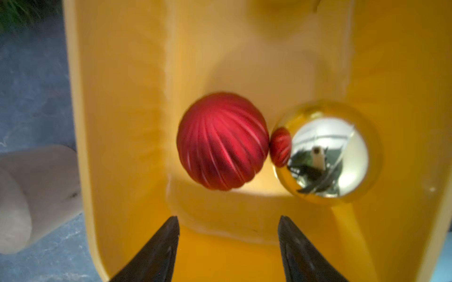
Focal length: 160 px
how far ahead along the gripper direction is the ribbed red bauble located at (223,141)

12mm

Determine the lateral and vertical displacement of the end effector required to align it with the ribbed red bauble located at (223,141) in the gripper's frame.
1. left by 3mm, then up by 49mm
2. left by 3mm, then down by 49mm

1

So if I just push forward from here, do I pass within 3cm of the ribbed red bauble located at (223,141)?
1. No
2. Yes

1

